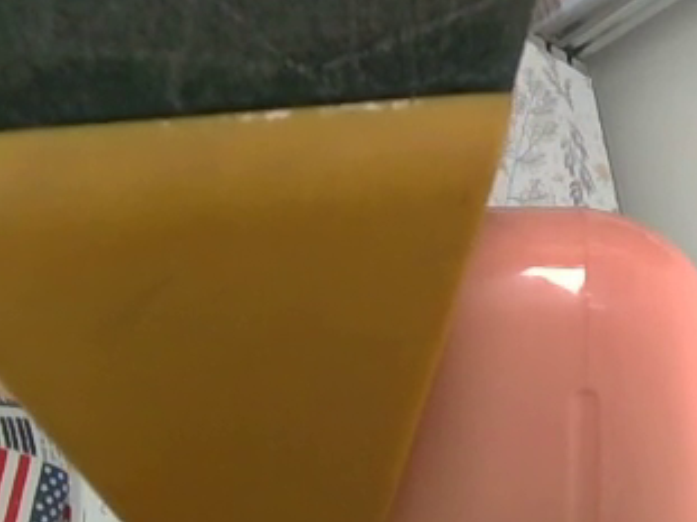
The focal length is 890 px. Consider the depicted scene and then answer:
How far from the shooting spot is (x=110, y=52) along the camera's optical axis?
46 millimetres

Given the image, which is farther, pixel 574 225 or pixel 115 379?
pixel 574 225

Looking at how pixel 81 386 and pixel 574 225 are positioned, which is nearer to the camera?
pixel 81 386

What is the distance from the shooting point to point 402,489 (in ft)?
0.25

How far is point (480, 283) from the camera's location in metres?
0.08

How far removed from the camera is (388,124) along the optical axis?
4.9cm

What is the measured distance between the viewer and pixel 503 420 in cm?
7.6

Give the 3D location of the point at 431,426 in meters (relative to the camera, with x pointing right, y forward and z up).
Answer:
(0.007, 0.077, -0.014)

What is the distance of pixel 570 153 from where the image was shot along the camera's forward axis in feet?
2.25

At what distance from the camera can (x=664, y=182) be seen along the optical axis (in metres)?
0.75

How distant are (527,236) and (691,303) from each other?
1.6cm

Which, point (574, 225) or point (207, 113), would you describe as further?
point (574, 225)

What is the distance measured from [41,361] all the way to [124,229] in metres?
0.01

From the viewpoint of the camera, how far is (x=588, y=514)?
0.244 feet

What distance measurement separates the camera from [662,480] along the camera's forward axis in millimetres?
75

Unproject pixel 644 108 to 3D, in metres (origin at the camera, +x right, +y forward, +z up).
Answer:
(0.273, 0.787, 0.141)

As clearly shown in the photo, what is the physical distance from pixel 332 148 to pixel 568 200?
2.072ft

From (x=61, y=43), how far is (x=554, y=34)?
816 mm

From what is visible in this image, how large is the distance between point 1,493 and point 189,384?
0.27 metres

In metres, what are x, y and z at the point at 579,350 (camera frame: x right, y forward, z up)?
(0.020, 0.076, -0.008)
